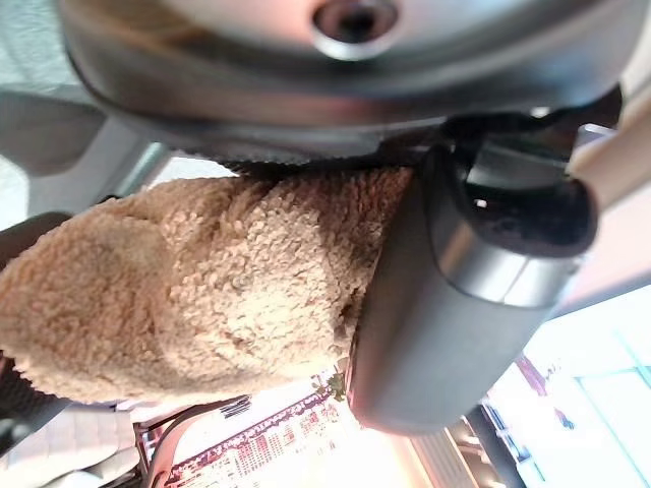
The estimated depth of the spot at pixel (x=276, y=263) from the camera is 2.9 inches.
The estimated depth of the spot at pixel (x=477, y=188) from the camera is 2.4 inches.
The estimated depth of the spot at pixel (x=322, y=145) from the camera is 2.5 inches.
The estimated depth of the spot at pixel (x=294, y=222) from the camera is 2.9 inches.
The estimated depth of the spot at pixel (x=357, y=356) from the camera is 3.4 inches.
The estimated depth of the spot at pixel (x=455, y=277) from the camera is 2.4 inches.
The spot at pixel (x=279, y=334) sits 3.3 inches from the camera.
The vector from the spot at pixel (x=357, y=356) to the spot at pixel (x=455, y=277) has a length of 1.5 inches.
